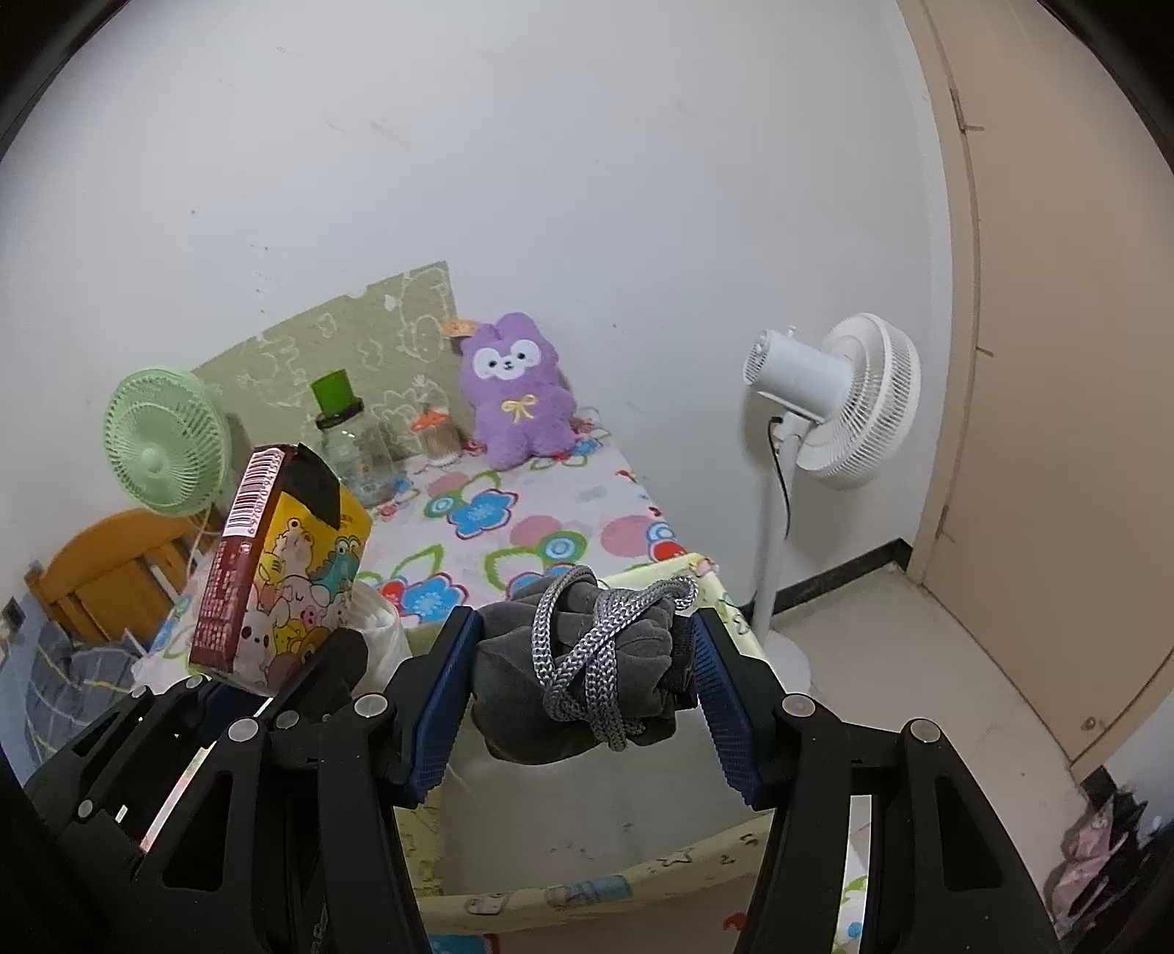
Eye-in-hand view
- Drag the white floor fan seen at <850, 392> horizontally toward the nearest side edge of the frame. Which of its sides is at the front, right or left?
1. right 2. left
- 1
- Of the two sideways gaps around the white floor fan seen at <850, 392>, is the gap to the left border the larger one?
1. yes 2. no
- 1
